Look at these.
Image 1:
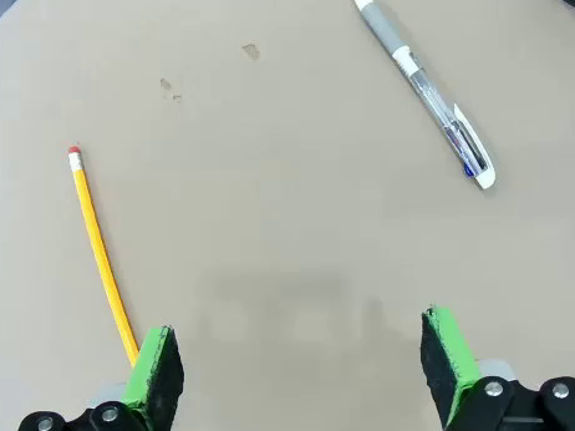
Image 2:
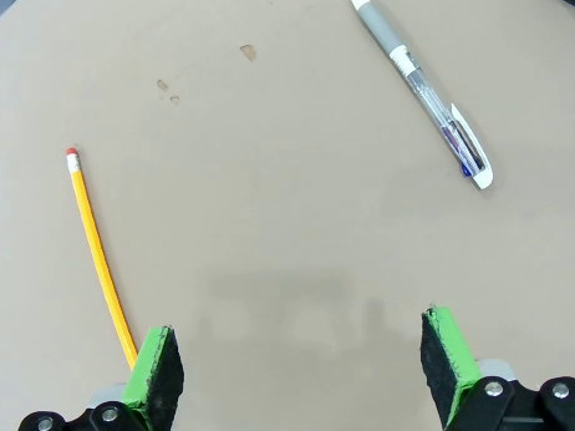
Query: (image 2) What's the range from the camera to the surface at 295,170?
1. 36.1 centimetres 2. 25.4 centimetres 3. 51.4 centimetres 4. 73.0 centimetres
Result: 2.
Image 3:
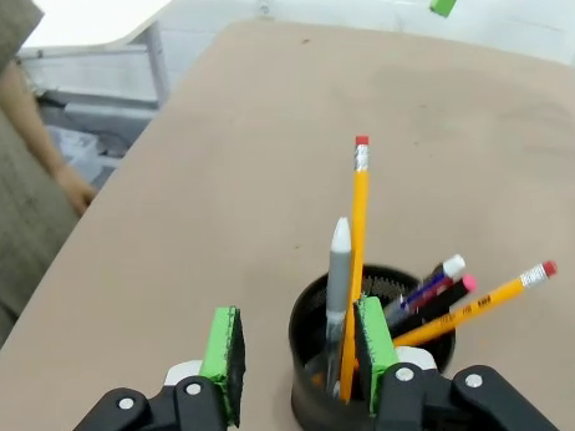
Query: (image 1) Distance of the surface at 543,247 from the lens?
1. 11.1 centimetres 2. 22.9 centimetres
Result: 2.
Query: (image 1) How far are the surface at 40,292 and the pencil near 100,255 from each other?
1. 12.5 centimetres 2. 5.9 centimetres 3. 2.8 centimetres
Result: 2.
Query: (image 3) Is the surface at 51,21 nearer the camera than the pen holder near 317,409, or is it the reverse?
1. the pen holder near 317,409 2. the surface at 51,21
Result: 1.
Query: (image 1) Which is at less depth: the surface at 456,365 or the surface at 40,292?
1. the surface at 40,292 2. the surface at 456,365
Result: 2.
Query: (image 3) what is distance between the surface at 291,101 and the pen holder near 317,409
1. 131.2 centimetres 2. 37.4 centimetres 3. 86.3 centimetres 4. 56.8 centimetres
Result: 2.
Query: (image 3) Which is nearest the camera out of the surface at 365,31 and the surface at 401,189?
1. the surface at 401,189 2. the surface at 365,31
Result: 1.
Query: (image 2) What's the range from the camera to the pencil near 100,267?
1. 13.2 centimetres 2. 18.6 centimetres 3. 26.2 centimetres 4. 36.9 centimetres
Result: 3.
